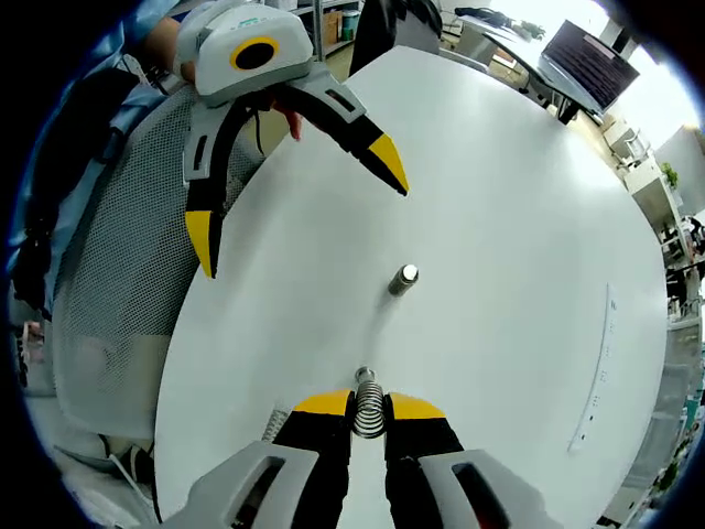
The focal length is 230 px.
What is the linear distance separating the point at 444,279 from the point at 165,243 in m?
0.33

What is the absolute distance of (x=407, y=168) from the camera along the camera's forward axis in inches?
10.07

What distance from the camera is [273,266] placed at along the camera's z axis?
22.2 cm

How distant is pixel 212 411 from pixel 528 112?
0.76 metres

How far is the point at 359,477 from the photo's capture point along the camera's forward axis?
0.18 m

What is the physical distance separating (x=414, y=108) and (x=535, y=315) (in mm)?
343

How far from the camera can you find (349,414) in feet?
0.29

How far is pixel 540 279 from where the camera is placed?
233 mm

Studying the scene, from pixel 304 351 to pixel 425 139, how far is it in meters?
0.30

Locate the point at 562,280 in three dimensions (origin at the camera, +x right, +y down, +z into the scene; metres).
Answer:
(0.271, -0.001, 0.235)

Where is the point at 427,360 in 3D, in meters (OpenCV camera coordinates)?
(0.061, 0.076, 0.209)

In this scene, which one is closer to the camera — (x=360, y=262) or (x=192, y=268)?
(x=360, y=262)

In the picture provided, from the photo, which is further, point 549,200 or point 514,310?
point 549,200

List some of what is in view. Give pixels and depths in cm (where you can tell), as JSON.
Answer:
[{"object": "mesh chair", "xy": [122, 287]}, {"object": "spring", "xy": [369, 400], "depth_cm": 9.9}]

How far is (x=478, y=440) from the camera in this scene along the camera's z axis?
7.47 inches

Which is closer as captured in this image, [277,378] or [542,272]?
[277,378]

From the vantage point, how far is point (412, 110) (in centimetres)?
28.5

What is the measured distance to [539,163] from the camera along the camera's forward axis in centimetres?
28.2
